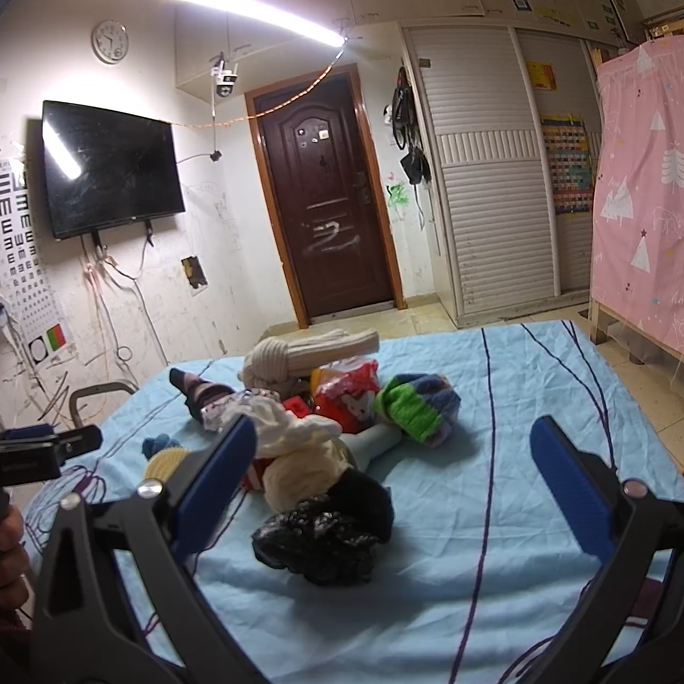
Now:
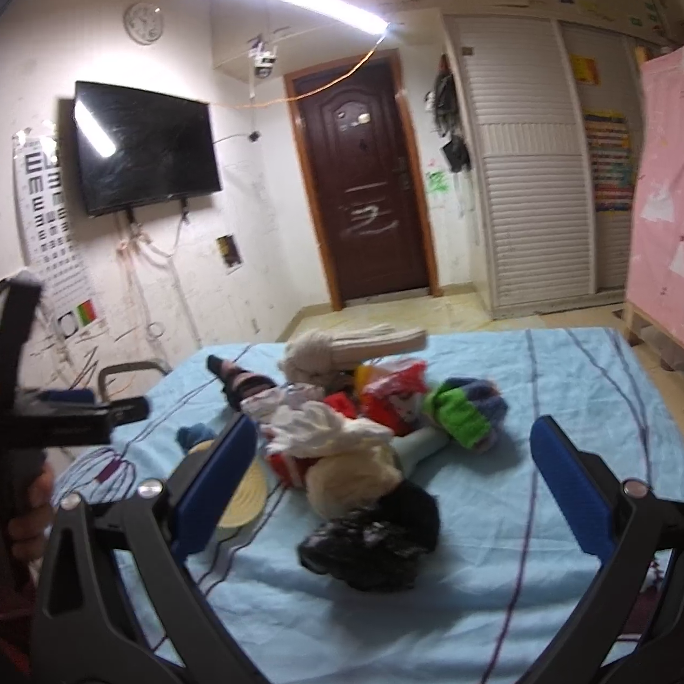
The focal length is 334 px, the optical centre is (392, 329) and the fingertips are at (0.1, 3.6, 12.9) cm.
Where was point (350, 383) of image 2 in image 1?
[306, 389]
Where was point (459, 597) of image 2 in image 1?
[418, 588]
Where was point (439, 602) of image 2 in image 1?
[399, 594]
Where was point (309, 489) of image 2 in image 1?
[266, 489]
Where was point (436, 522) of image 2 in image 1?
[388, 512]
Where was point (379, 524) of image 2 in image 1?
[329, 514]
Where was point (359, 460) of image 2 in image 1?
[311, 457]
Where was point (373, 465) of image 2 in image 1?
[325, 461]
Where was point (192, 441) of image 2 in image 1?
[155, 452]
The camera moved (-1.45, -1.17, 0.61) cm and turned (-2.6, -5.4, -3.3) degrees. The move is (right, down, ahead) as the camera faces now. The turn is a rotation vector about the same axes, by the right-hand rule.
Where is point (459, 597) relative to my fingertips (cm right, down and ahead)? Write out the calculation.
Match in image 1: (418, 588)
Lens distortion: too large to triangulate
Depth ≈ 11.8 cm
Right of the camera ≈ 3.2 cm
Down from the camera ≈ 12.8 cm
From the fingertips = (right, down, depth) - fingertips = (3.2, 12.8, 11.8) - (0.1, 3.6, 12.9) = (3.1, 9.2, -1.1) cm
If I closed now, would that point be between the fingertips? no
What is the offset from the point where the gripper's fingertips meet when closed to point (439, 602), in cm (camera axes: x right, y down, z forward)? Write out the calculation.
Match in image 1: (399, 594)
Lens distortion: too large to triangulate
Depth ≈ 11.8 cm
Right of the camera ≈ 2.3 cm
Down from the camera ≈ 13.1 cm
From the fingertips = (right, down, depth) - fingertips = (2.3, 13.1, 11.8) - (0.1, 3.6, 12.9) = (2.2, 9.5, -1.1) cm
If I closed now, would that point be between the fingertips? no
